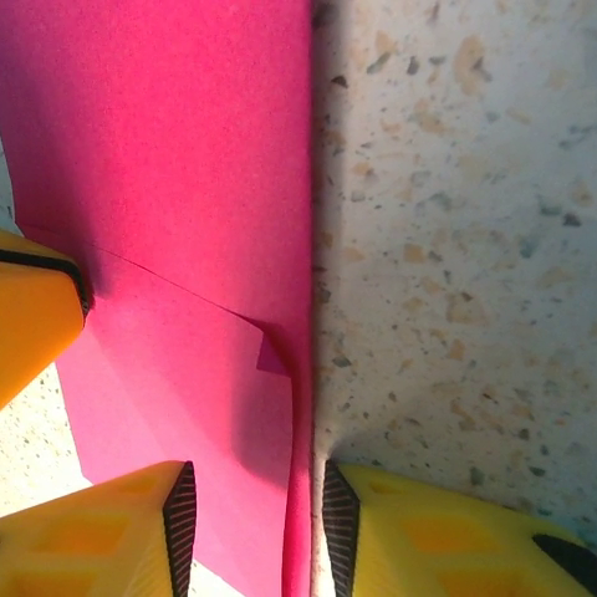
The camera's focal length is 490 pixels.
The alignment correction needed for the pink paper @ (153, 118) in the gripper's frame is 0.019 meters to the left and 0.063 meters up.
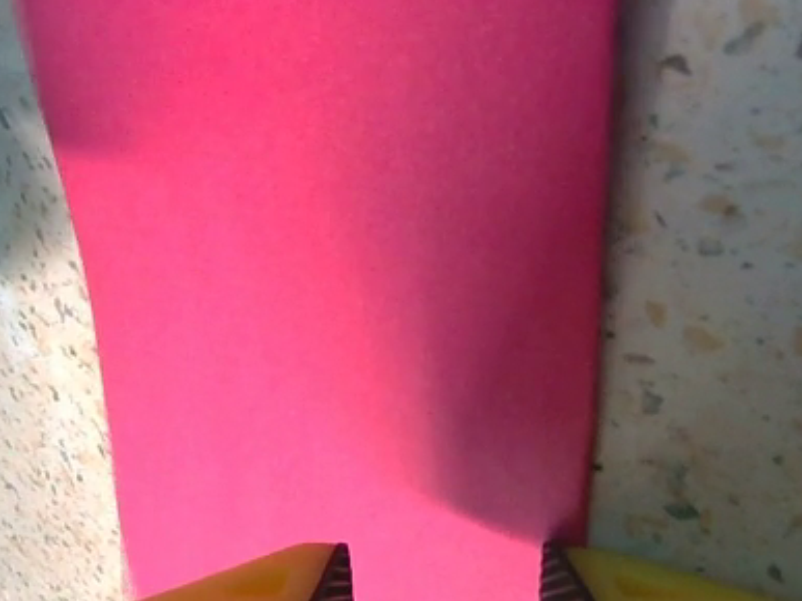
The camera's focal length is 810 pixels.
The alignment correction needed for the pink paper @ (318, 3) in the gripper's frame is 0.014 meters to the left and 0.061 meters up.
